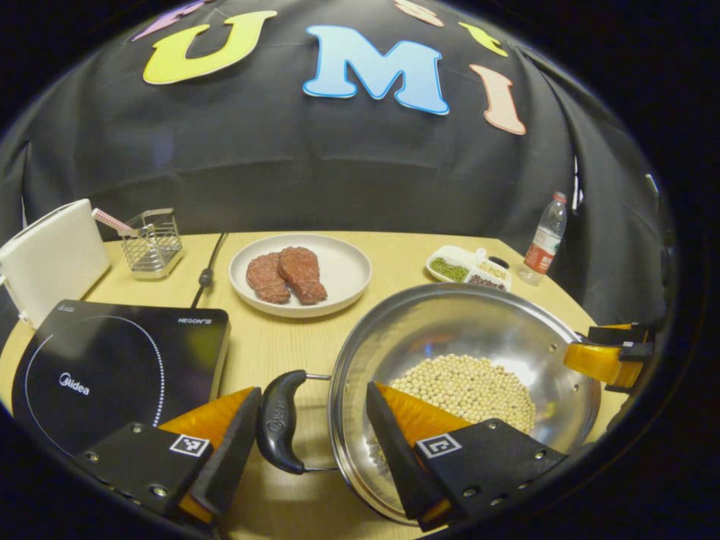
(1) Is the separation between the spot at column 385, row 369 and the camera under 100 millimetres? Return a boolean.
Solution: false
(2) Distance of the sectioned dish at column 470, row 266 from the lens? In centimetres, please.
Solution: I'd estimate 43.4 centimetres.
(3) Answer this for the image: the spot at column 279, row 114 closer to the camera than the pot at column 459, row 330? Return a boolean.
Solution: false
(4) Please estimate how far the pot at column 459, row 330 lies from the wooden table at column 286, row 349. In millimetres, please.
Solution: I'd say 201 millimetres.
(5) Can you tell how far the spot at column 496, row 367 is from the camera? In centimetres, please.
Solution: Estimated at 23.5 centimetres.
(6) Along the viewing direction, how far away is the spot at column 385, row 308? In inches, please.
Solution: The depth is 8.5 inches.
